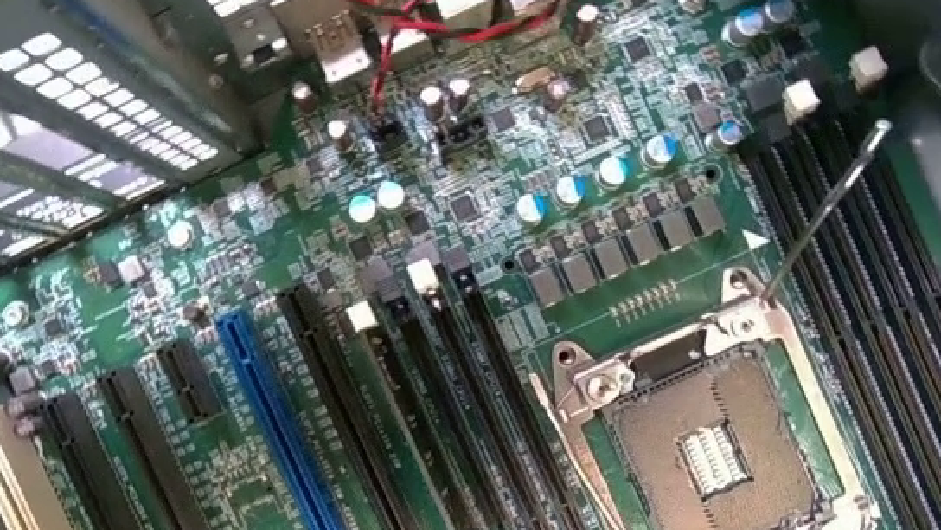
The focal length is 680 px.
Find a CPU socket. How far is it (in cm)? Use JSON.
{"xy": [713, 454], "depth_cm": 20.7}
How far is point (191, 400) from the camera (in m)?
0.20
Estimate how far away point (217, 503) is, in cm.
21.5
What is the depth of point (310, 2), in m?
0.18
